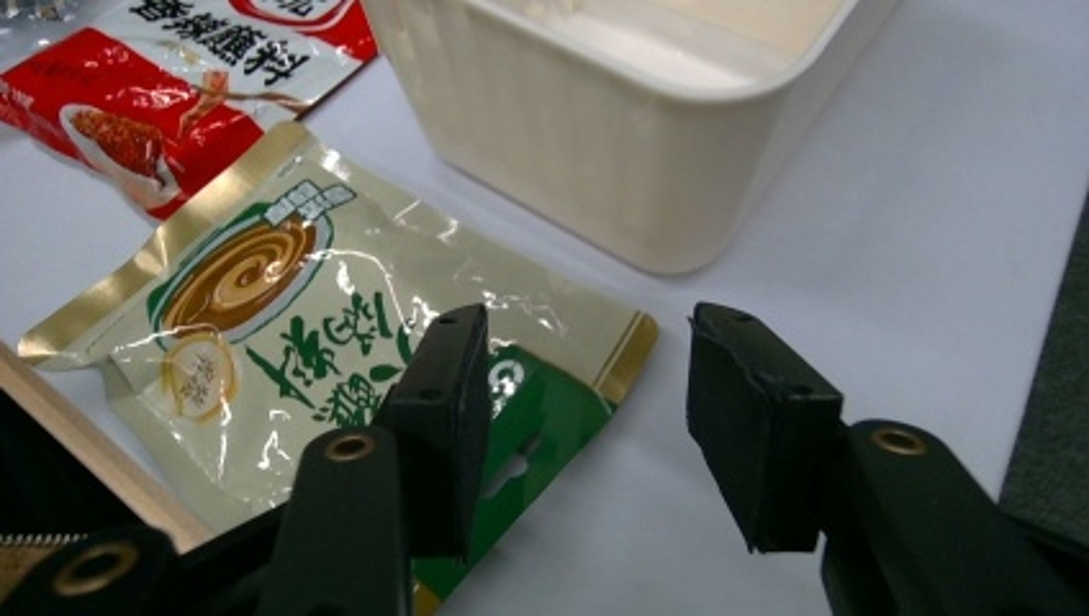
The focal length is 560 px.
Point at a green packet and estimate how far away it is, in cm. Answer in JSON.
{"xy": [247, 332], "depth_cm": 18.4}
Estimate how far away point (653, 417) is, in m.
0.176
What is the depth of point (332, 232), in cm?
20.7
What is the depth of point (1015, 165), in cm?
21.0
